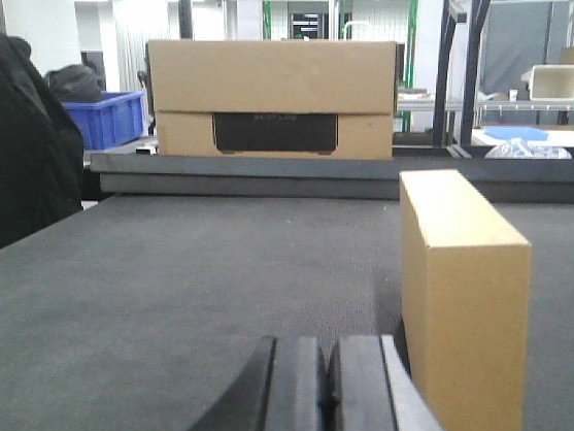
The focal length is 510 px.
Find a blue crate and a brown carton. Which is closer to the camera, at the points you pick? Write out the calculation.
Blue crate: pixel (104, 114), depth: about 160.6 cm
Brown carton: pixel (273, 98), depth: about 97.5 cm
Compare the depths: 97.5 < 160.6
Answer: brown carton
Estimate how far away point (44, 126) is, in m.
1.091
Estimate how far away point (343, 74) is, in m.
0.960
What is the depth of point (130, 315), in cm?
52.8
